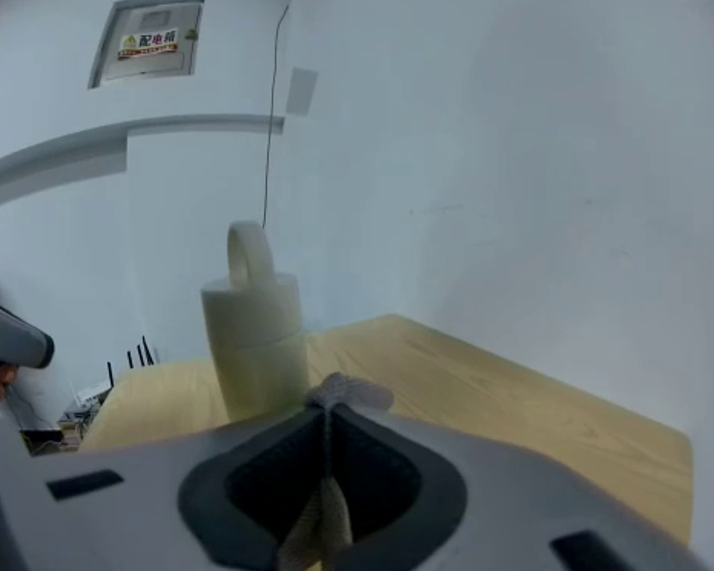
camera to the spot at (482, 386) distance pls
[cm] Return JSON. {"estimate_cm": 29.2}
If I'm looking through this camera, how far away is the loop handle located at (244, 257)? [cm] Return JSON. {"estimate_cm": 10.3}
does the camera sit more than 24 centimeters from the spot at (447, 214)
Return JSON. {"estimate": true}
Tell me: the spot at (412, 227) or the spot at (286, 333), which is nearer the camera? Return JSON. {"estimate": "spot at (286, 333)"}
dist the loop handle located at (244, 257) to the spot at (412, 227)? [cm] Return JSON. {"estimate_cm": 45.5}
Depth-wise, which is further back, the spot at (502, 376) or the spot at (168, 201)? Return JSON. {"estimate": "spot at (168, 201)"}
